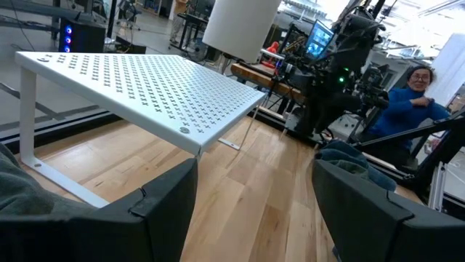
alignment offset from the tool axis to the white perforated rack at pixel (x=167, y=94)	left by 93 millimeters; up by 2 millimeters
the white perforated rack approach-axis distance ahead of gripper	192 millimeters
